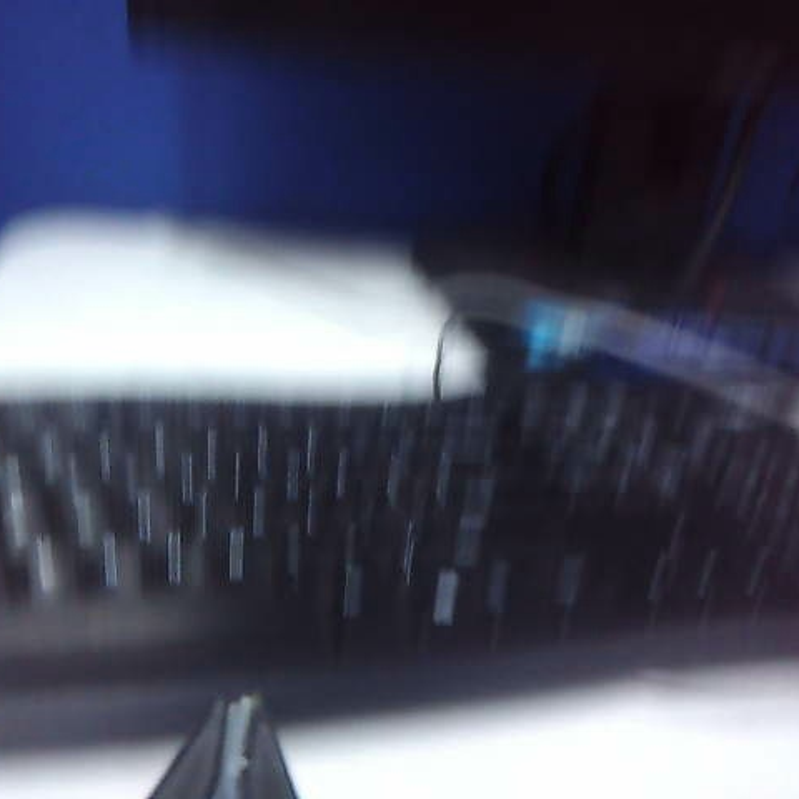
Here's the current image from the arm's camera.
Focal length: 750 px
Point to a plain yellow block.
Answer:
No plain yellow block visible
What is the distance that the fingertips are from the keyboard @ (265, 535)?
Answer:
Approx. 152 millimeters
